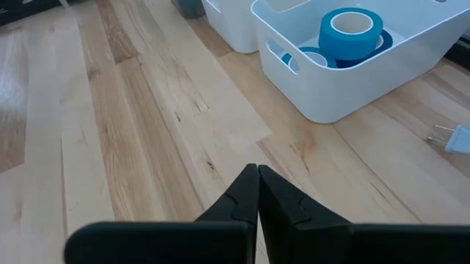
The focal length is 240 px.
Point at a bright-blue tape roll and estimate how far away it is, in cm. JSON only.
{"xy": [351, 26], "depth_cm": 26.1}
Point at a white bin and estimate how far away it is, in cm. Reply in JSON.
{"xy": [328, 92], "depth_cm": 20.5}
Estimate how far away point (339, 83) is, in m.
0.193
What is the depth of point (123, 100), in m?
0.313
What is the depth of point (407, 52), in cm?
20.3
